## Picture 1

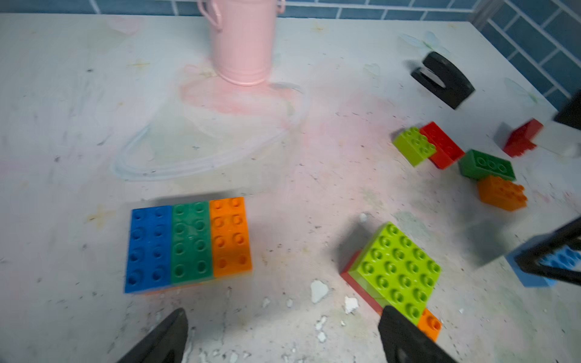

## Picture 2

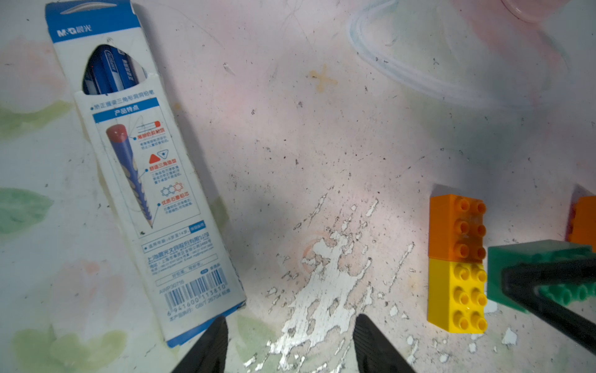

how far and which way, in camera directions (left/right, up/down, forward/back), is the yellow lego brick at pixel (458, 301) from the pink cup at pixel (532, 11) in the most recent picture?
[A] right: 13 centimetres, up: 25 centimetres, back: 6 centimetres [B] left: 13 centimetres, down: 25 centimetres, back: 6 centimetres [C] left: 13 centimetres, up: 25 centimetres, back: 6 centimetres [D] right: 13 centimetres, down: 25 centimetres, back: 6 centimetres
B
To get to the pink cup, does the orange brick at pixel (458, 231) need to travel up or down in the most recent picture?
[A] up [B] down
A
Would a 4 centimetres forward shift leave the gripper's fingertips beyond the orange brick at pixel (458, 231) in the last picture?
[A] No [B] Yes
A
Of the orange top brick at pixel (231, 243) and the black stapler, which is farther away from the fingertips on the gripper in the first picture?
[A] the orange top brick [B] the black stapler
B
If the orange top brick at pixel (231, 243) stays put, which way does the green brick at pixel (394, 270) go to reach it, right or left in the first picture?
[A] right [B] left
B
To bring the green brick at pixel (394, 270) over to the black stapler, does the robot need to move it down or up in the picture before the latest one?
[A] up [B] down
A
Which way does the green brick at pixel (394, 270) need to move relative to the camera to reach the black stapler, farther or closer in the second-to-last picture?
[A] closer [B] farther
B
